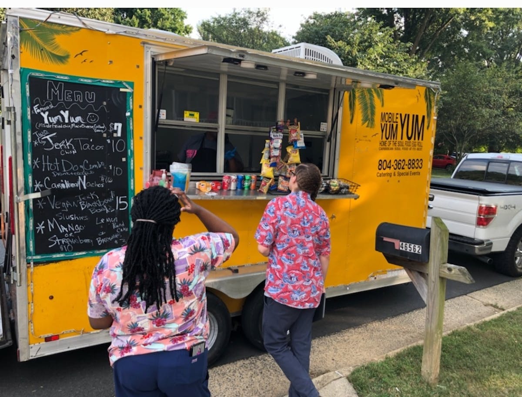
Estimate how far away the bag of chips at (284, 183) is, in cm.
389.1
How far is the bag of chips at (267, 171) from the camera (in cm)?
393.8
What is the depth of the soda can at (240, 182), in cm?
385.0
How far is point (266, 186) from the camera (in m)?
3.842
